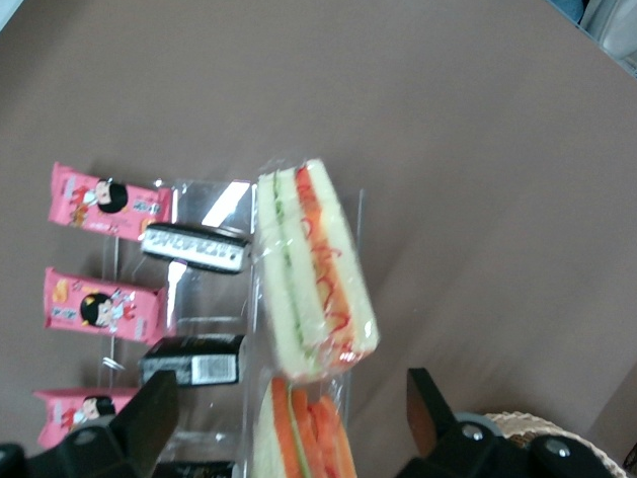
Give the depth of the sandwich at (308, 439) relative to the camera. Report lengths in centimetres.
24.6cm or so.
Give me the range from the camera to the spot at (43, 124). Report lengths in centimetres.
41.6cm.
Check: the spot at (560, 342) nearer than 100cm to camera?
yes
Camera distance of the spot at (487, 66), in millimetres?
The camera is 439mm from the spot at (487, 66).
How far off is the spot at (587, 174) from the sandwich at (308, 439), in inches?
I get 17.1in.
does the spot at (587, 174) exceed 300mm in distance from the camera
yes
